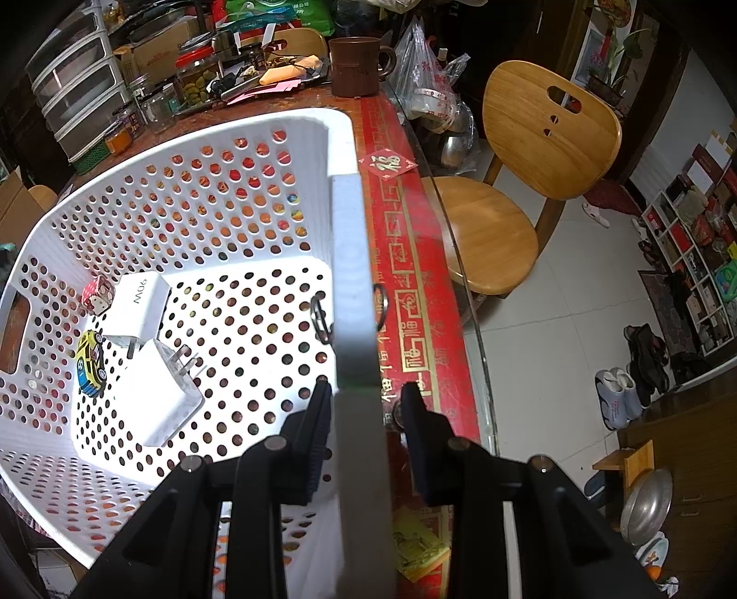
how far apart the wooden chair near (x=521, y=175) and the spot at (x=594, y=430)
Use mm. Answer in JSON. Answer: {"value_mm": 1043}
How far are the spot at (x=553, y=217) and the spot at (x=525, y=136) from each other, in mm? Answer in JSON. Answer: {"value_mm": 256}
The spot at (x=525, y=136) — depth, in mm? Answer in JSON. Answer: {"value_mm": 577}
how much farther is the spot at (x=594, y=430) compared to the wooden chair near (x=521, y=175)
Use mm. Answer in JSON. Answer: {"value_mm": 164}
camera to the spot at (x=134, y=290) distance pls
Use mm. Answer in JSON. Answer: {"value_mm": 173}
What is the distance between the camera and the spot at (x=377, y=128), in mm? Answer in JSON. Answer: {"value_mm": 334}
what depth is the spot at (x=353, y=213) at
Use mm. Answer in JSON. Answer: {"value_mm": 76}
